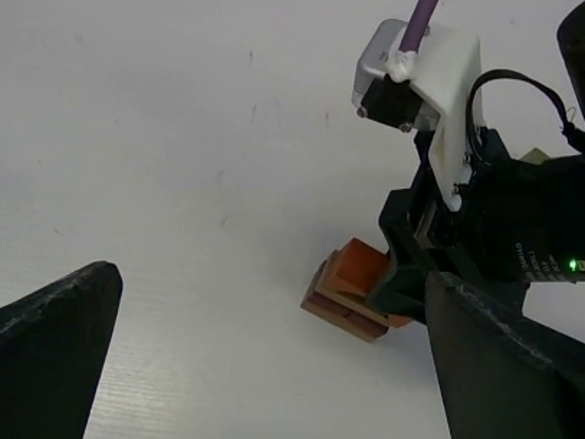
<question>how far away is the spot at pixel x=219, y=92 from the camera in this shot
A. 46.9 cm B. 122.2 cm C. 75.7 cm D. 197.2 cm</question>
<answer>A.</answer>
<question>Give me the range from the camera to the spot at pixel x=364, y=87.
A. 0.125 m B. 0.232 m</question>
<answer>B.</answer>
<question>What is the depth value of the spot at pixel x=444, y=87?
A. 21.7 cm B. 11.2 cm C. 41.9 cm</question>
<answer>A.</answer>
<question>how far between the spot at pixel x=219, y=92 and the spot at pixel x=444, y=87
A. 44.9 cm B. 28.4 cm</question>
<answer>B.</answer>
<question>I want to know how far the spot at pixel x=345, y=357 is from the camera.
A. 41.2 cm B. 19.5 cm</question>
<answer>A.</answer>
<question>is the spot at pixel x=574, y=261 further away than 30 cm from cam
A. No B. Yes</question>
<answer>A.</answer>
